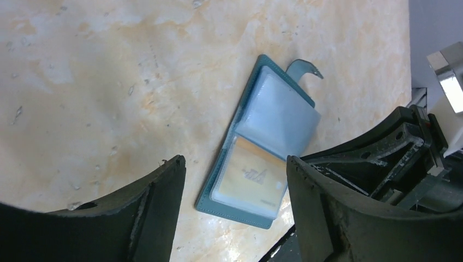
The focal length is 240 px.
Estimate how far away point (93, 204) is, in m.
0.076
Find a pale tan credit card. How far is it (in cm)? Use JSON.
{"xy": [253, 183], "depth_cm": 23.0}
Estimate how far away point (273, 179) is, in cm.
24.6
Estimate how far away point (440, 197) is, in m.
0.197
